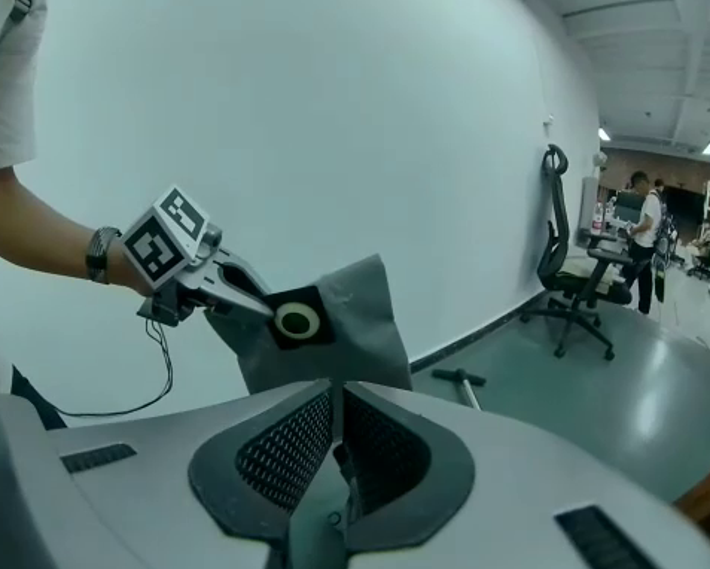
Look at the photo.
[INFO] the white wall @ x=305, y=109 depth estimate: 49 cm.
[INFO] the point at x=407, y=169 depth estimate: 69 cm.
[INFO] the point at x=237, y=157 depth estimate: 47 cm.
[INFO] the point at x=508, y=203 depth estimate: 99 cm.
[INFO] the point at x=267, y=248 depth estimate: 59 cm.
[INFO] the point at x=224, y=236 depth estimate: 52 cm.
